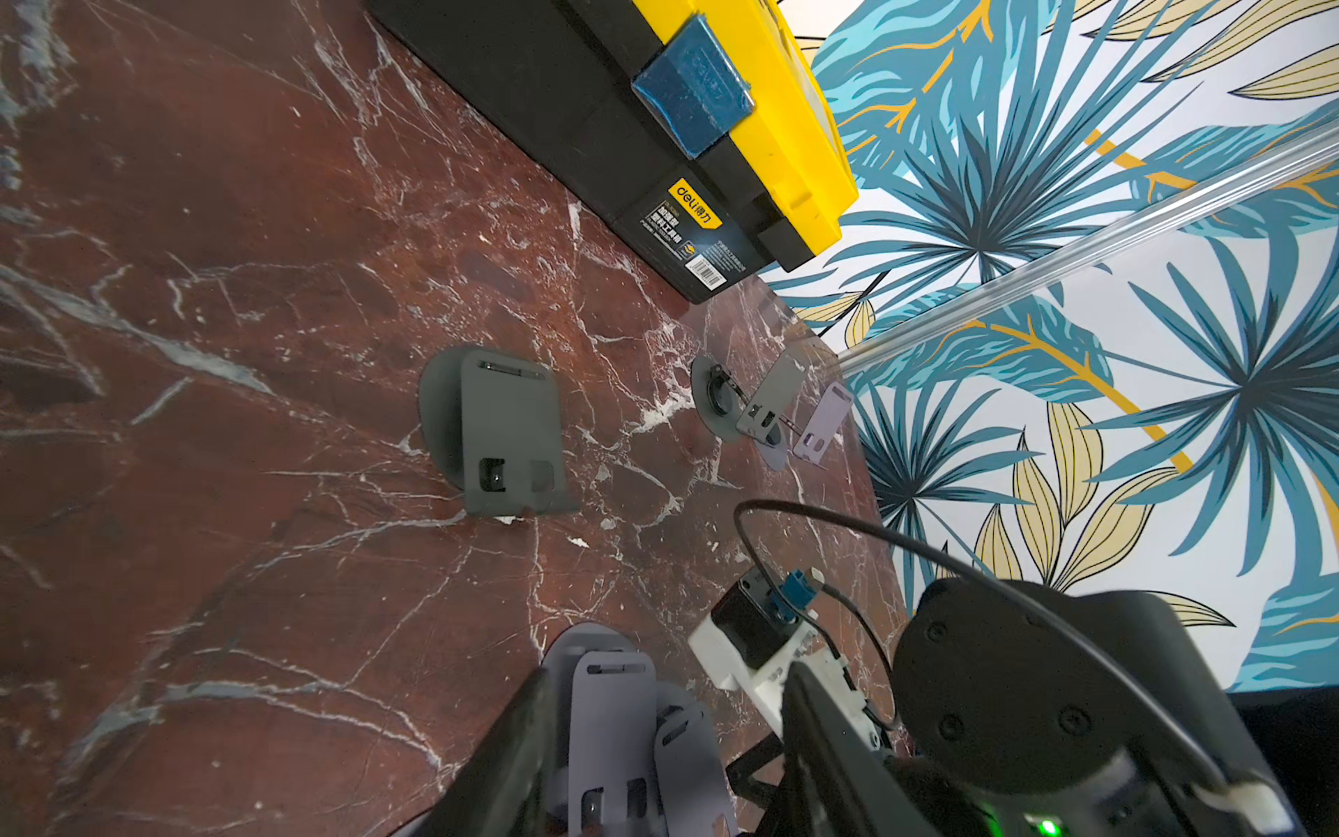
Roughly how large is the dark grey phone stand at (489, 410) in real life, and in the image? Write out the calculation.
True size ≈ 8.4 cm
Edges: (478, 346), (508, 515)
Apparent size = √((508 − 478)² + (515 − 346)²) = 172 px
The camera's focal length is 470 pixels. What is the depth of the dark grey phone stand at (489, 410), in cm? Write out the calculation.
Distance from the camera = focal length × true size / apparent size = 470 × 8.4 / 172 = 23.0 cm
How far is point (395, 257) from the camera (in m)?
0.248
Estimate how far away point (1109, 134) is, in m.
0.585
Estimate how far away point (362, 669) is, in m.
0.180
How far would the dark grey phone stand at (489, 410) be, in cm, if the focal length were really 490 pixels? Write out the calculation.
Distance from the camera = focal length × true size / apparent size = 490 × 8.4 / 172 = 23.9 cm
